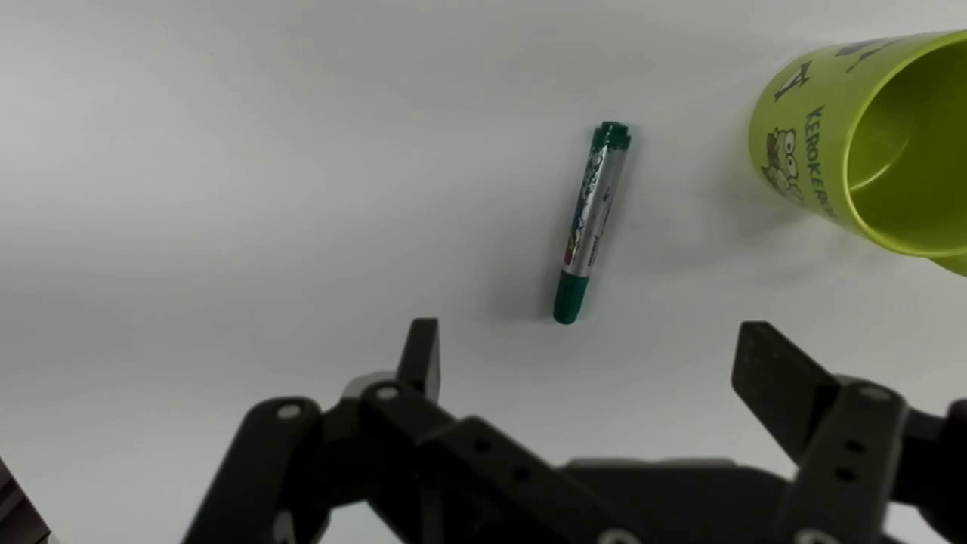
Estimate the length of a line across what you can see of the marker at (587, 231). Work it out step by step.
Actual size ~ 12.0 cm
Endpoints: (565, 324), (615, 122)
Apparent size = sqrt((615 - 565)**2 + (324 - 122)**2) = 208 px
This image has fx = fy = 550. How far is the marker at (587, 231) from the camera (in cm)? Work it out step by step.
Distance from the camera = focal length * actual size / apparent size = 550 * 12.0 / 208 = 31.7 cm
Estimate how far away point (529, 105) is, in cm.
30.5
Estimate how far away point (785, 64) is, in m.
0.291
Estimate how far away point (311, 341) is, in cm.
36.6
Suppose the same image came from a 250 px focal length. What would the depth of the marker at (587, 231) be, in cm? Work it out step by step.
Distance from the camera = focal length * actual size / apparent size = 250 * 12.0 / 208 = 14.4 cm
